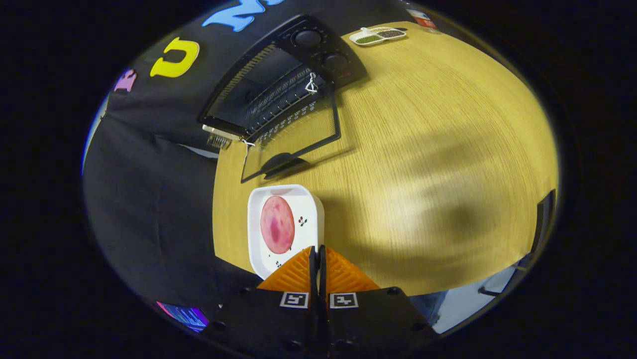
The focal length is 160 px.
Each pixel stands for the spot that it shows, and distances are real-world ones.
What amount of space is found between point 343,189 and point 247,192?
0.924 feet

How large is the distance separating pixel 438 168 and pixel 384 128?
9.3 centimetres

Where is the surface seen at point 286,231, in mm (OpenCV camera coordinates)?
(-45, 68, 186)

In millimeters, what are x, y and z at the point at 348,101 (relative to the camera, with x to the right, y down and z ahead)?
(42, -158, 237)

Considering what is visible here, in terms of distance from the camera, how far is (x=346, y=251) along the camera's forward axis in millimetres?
194

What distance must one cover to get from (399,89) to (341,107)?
10.6cm

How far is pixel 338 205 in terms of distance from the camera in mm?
216

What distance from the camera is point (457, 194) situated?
4.89 inches

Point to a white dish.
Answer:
[286, 227]

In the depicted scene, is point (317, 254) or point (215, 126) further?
point (215, 126)

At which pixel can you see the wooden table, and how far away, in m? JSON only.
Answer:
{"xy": [423, 149], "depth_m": 0.156}

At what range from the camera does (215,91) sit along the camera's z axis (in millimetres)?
194

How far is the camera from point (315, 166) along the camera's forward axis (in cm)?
25.4

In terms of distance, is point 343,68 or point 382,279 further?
point 343,68

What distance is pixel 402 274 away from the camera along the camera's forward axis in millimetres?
140

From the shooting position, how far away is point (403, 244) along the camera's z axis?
152 millimetres

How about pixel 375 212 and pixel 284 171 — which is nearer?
pixel 375 212

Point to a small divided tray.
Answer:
(378, 36)

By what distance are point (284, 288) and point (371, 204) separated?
0.146 m

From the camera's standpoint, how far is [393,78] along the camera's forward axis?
0.615ft

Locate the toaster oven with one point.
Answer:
(283,80)
